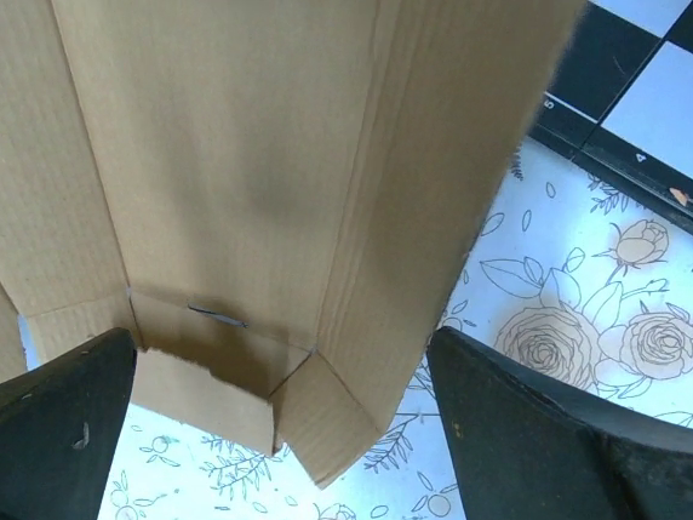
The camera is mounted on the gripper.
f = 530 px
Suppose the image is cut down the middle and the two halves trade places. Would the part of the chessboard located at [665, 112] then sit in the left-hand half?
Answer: Yes.
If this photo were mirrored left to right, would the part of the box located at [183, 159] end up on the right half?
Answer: Yes.
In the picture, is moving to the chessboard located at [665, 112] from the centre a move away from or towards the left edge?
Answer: Away from.
